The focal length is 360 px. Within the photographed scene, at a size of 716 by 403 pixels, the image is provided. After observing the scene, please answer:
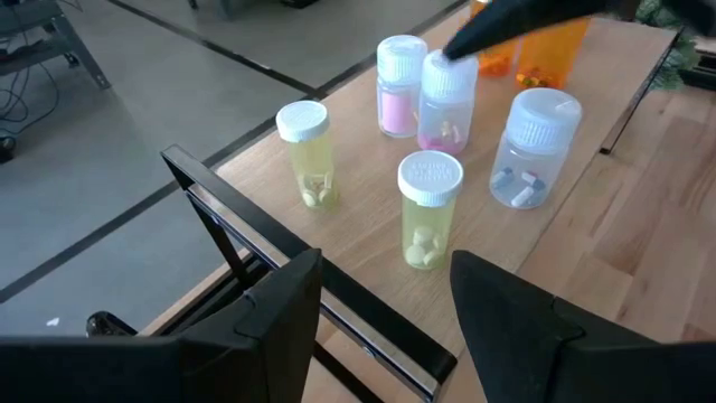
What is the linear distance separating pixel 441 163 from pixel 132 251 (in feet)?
5.49

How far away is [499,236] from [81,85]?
3.14 metres

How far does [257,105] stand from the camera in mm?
2153

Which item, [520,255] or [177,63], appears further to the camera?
[177,63]

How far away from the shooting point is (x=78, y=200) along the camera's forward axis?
1714mm

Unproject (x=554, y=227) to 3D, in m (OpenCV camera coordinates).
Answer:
(0.201, 0.024, 0.374)

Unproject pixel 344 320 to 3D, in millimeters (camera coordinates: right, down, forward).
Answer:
(-8, 57, 177)

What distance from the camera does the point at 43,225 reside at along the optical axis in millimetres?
1626

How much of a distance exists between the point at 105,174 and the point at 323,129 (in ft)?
6.85

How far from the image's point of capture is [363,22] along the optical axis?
2853 mm

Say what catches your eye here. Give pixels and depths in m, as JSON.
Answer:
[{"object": "shelf", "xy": [369, 242], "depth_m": 0.203}]

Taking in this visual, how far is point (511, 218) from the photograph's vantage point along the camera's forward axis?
206 mm

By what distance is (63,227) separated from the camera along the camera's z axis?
1607 mm

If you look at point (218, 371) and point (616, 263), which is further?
point (616, 263)

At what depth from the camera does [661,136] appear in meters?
0.45

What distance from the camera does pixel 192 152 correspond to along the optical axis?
188.9 cm

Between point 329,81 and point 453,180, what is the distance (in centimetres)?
227.7
